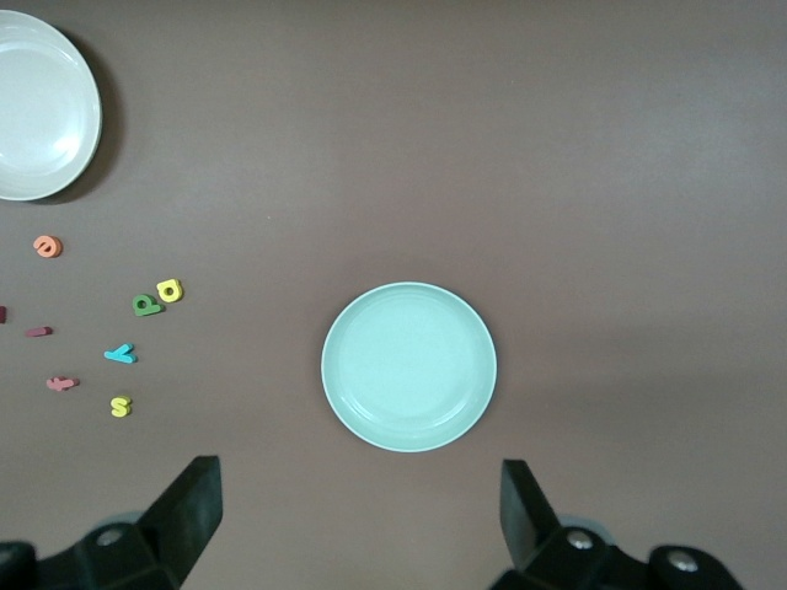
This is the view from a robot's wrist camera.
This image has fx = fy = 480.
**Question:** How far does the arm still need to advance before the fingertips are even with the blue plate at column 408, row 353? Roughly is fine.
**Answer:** ~39 centimetres

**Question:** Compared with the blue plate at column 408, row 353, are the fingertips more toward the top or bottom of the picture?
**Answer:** Bottom

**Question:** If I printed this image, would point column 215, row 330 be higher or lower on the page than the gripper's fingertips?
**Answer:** Higher

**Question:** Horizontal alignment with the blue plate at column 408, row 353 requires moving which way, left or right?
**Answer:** Right

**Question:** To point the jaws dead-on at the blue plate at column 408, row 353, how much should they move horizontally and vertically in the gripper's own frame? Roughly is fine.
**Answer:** Right: 3 centimetres / down: 5 centimetres

